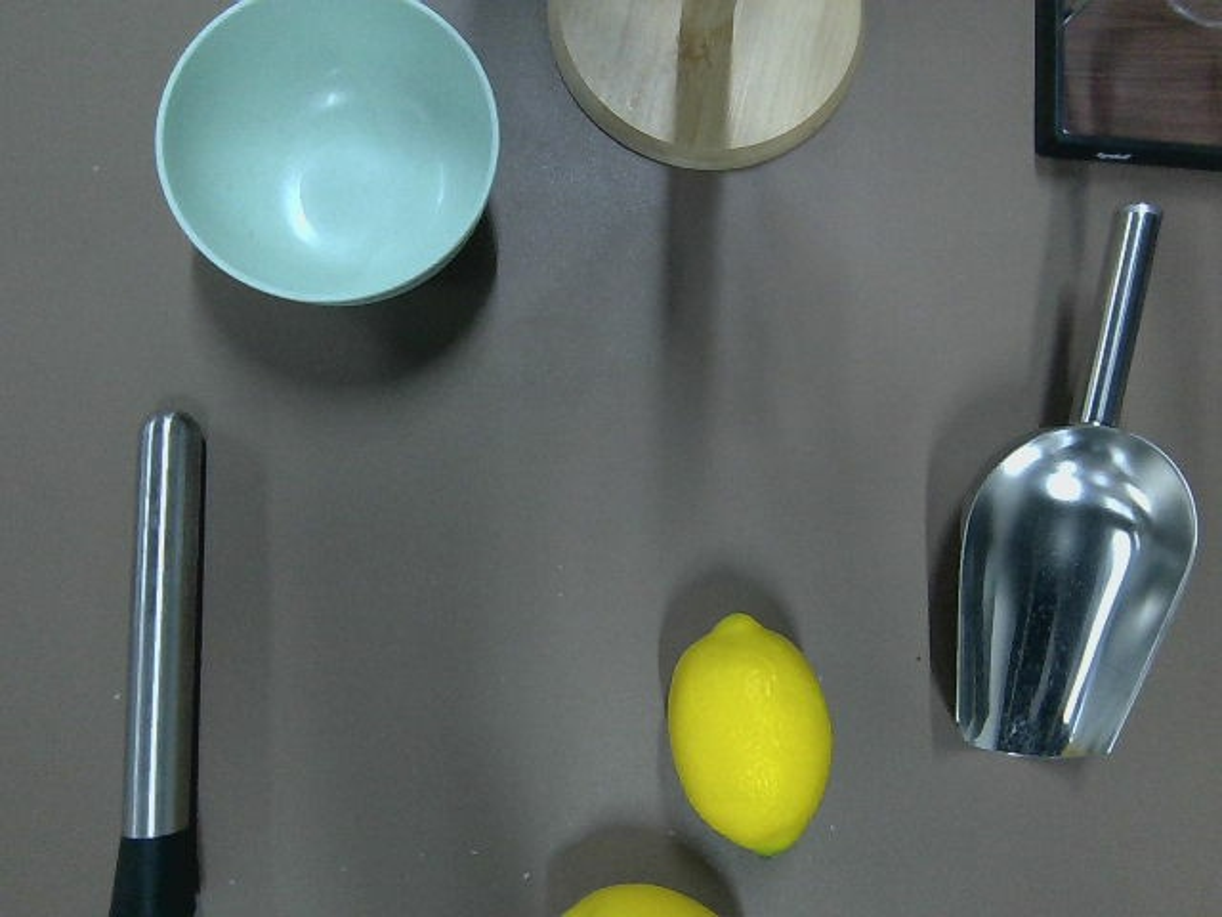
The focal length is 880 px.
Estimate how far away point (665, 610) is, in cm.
39.2
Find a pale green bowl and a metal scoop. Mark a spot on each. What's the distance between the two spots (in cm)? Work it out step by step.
Pale green bowl: at (329, 138), depth ≈ 39.8 cm
Metal scoop: at (1079, 530), depth ≈ 37.6 cm
Difference in the image plane ≈ 37.1 cm
Depth difference = 39.8 − 37.6 = 2.2 cm
Straight-line distance = √(difference in the image plane² + depth difference²) = √(37.1² + 2.2²) = 37.2 cm
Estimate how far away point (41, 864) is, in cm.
36.7
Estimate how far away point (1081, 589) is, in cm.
37.7
